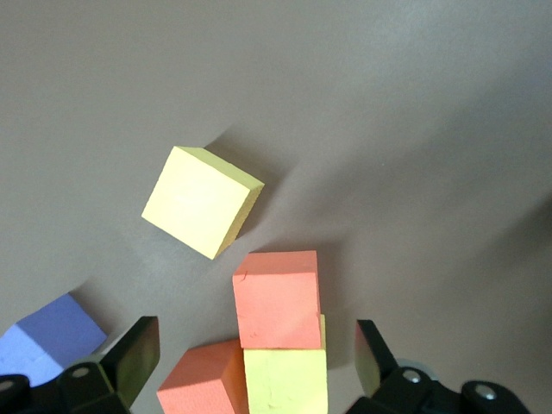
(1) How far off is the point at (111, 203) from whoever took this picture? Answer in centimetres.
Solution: It's about 31.5cm away.
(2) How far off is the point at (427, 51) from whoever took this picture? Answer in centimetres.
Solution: It's about 25.9cm away.
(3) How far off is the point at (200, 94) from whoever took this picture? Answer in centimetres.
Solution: It's about 28.7cm away.
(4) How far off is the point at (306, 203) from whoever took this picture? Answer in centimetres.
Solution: It's about 29.2cm away.
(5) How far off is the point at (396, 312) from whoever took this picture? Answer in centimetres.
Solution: It's about 29.7cm away.
